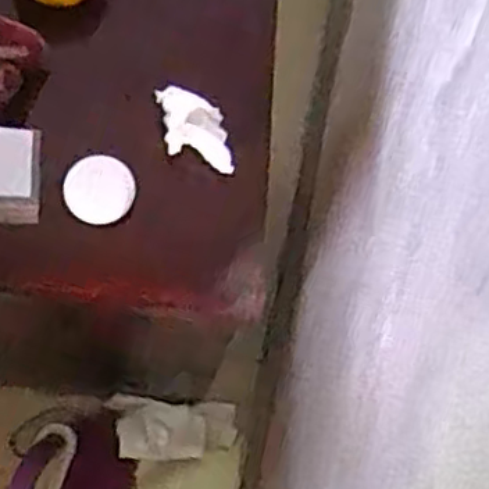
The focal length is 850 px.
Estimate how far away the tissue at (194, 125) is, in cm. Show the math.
Endpoints: (155, 91), (232, 174)
Real size ≈ 8.0 cm
Size in the image = sqrt((232 - 155)^2 + (174 - 91)^2) = 113 px
Distance = focal length * real size / size in the image = 850 * 8.0 / 113 = 60.2 cm
